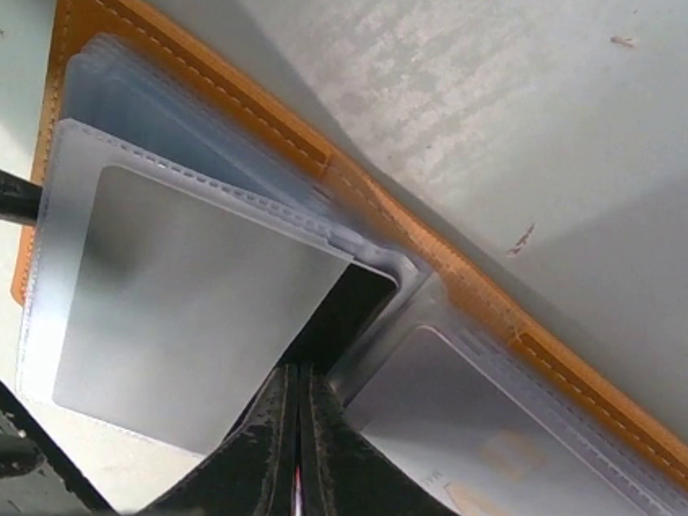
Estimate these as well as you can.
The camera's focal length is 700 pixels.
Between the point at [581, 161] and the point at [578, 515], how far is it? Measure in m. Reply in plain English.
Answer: The Euclidean distance from the point at [578, 515] to the point at [581, 161] measures 0.061 m.
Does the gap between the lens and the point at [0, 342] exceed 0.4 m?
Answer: Nope.
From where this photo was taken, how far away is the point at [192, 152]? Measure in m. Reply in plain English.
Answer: The depth of the point at [192, 152] is 0.119 m.
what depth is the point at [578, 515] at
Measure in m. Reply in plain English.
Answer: The distance between the camera and the point at [578, 515] comes out to 0.121 m.
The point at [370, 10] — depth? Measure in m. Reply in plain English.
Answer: Seen from the camera, the point at [370, 10] lies at a depth of 0.106 m.
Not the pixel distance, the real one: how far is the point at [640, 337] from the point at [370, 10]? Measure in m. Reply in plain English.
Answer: The segment joining the point at [640, 337] and the point at [370, 10] has a length of 0.065 m.
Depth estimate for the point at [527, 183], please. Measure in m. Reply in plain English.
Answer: The picture puts the point at [527, 183] at a depth of 0.108 m.
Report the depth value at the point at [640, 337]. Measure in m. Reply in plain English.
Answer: The camera is separated from the point at [640, 337] by 0.112 m.
